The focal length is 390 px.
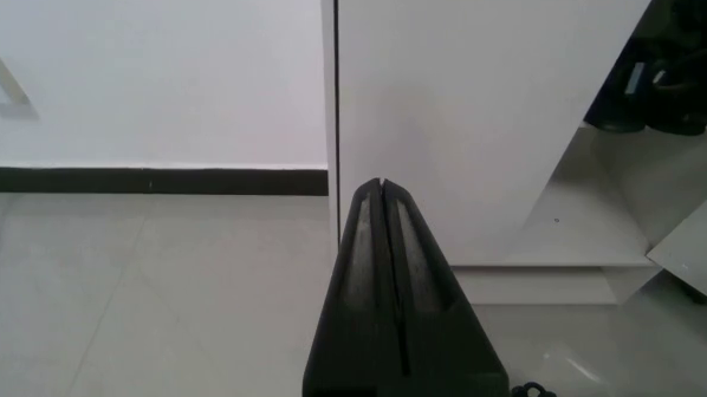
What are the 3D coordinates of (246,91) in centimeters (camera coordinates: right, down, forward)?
(-16.8, -16.8, 60.2)

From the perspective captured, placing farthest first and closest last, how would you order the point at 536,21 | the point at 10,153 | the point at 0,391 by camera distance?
the point at 10,153
the point at 0,391
the point at 536,21

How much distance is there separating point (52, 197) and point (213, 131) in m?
0.378

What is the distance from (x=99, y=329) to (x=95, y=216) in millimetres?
229

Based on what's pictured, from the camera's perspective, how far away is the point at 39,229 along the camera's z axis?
69.0 cm

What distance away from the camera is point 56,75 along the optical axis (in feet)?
1.891

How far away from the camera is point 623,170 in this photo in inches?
24.04

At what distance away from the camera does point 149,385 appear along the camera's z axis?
536 mm

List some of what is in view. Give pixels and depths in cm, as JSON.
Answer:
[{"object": "tiled floor", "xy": [150, 300], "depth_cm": 61.5}]

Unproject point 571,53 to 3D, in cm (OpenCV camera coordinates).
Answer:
(17.2, -11.4, 30.2)

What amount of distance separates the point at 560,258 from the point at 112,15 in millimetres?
710

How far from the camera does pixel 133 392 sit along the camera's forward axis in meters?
0.529

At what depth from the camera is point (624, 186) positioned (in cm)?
60.6

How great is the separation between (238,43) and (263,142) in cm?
17.5

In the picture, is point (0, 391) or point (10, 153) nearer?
point (0, 391)

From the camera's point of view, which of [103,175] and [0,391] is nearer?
[0,391]

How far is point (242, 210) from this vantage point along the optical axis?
72.7 cm

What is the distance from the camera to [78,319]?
593mm
